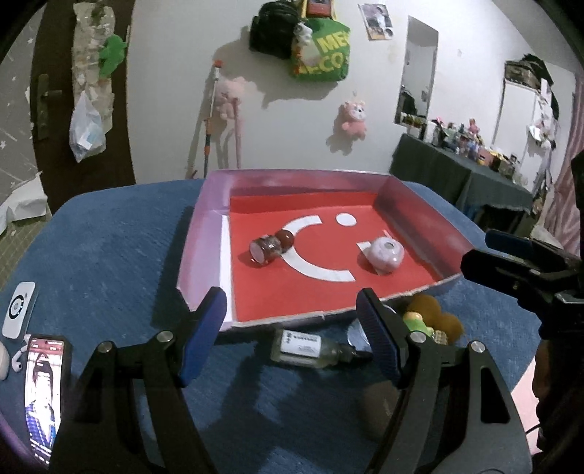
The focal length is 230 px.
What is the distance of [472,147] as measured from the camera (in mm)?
1191

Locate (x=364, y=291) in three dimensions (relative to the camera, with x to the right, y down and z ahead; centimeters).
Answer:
(3.8, 3.0, 10.7)

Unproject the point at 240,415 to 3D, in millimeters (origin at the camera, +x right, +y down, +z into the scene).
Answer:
(-36, 136, 124)

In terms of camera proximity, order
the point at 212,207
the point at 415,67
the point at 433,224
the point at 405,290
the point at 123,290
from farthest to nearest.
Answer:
the point at 415,67
the point at 212,207
the point at 433,224
the point at 405,290
the point at 123,290

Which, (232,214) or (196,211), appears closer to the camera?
(196,211)

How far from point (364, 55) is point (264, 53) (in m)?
0.62

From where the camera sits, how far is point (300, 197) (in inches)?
13.94

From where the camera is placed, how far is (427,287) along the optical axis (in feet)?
0.64

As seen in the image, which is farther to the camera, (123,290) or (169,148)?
(169,148)

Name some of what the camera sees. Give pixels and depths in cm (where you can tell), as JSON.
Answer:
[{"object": "blue cloth", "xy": [110, 255], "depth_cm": 23.3}, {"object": "clear glass bottle", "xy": [310, 348]}, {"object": "pink box", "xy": [204, 226]}, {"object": "red ball stopper", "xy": [270, 248], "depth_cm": 25.3}, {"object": "pink round gadget", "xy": [385, 252], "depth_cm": 25.7}, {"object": "phone", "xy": [42, 394]}]

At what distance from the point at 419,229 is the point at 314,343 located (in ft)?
0.84

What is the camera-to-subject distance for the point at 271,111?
1181 mm

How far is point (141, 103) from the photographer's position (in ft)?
3.20

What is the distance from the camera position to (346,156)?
142.7 cm

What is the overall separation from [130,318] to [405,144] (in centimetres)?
165.7

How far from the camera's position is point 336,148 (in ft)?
4.55

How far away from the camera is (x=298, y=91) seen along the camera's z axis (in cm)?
113.1

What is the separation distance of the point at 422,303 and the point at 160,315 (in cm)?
26.3
